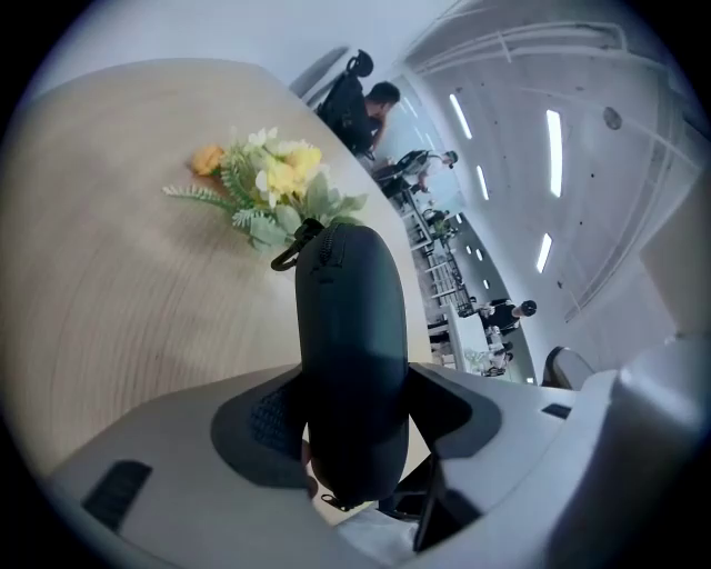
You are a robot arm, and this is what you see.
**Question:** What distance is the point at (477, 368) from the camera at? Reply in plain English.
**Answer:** About 117.6 centimeters from the camera.

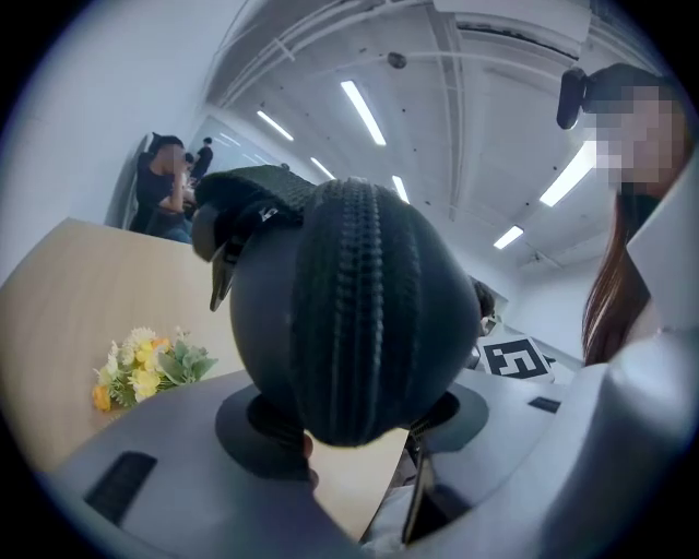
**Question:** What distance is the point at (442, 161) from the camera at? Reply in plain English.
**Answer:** About 254.0 centimeters from the camera.

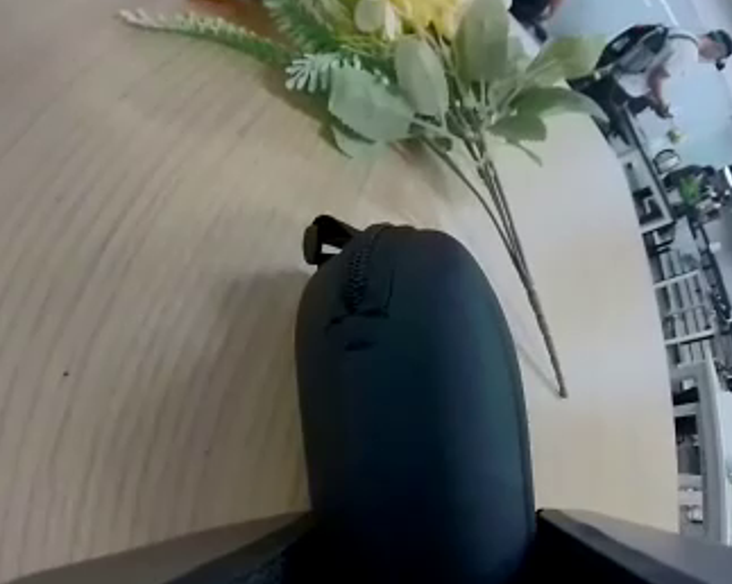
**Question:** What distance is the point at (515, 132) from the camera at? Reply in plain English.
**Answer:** About 13.8 centimeters from the camera.

